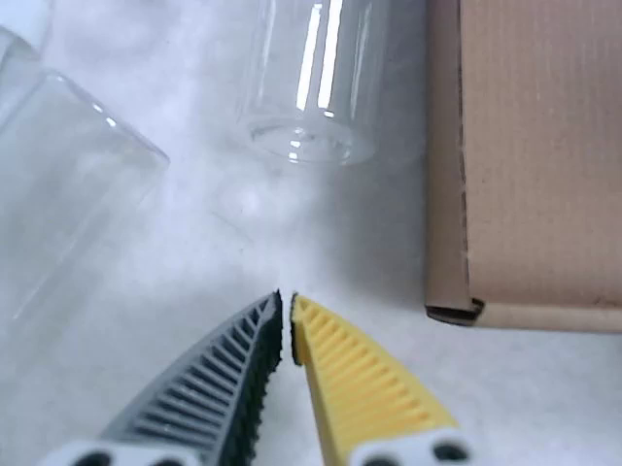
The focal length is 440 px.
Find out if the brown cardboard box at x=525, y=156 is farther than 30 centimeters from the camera no
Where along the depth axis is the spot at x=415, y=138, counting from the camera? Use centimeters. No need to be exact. Somewhere near 16 centimeters.
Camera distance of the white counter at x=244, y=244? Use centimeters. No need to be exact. 16 centimeters.
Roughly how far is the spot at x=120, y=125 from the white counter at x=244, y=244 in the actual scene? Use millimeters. Looks like 66 millimeters.
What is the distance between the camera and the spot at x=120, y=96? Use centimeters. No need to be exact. 17 centimeters from the camera.
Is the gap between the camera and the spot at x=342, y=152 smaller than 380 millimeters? yes
